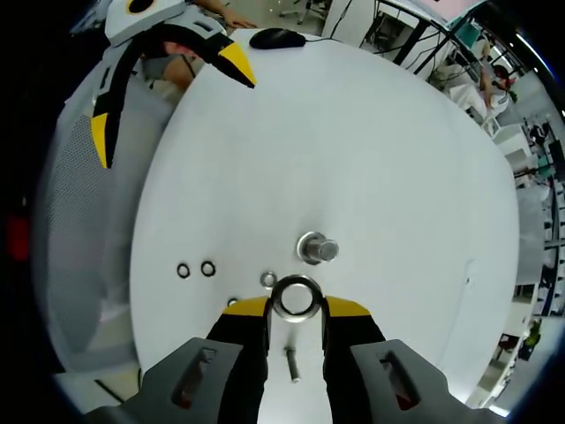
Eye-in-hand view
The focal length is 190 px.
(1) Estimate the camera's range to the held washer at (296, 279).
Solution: 12.2 cm
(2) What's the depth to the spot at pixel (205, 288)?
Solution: 19.1 cm
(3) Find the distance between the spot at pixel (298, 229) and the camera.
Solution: 21.1 cm
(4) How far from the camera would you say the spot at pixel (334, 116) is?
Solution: 23.8 cm
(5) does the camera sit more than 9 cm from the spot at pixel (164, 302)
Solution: yes
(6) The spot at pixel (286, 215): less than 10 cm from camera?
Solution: no
